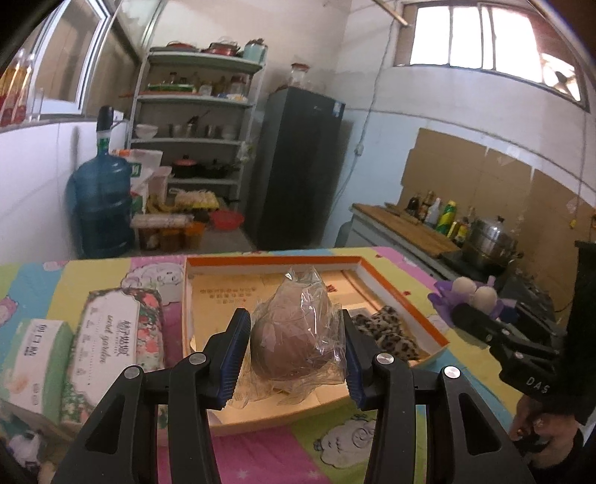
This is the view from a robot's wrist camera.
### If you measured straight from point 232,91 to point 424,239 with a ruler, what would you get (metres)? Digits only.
1.96

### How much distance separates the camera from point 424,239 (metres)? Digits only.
0.99

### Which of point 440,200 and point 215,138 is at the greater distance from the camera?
point 215,138

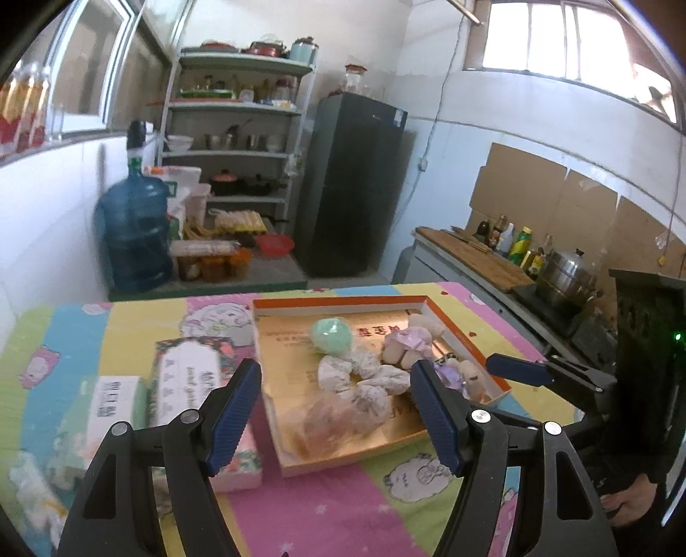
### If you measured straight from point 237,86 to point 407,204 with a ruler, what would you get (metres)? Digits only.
1.71

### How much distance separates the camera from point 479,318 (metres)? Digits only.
0.49

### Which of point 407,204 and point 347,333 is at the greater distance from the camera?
point 407,204

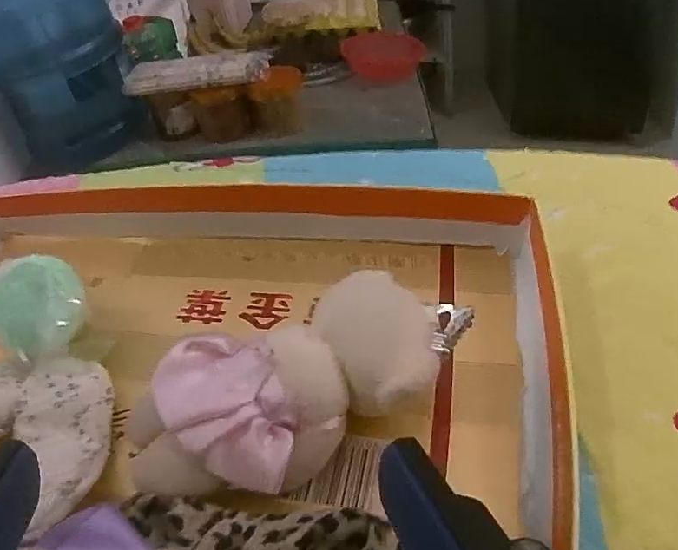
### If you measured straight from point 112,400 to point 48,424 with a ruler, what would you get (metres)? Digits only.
0.03

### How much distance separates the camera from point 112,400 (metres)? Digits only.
0.19

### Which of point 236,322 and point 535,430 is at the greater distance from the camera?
point 236,322

